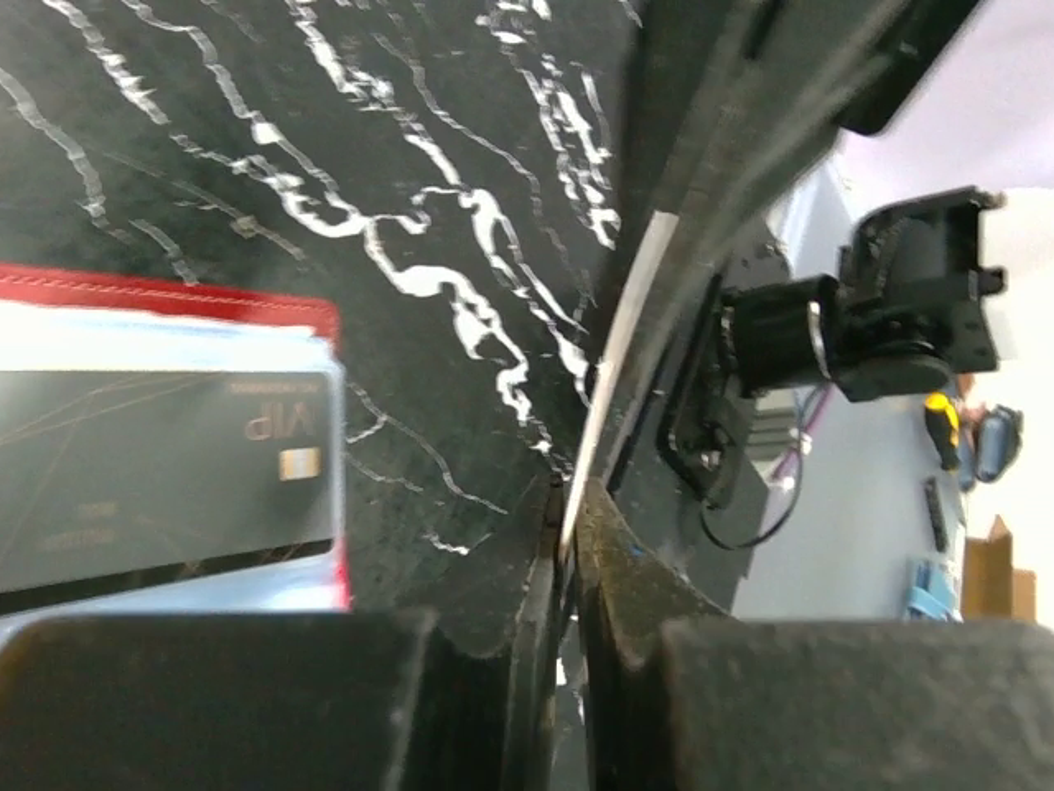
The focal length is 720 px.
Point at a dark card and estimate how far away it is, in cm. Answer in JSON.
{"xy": [150, 473], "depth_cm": 17.4}
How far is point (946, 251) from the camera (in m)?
0.33
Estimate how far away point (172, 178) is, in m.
0.20
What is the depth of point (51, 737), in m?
0.03
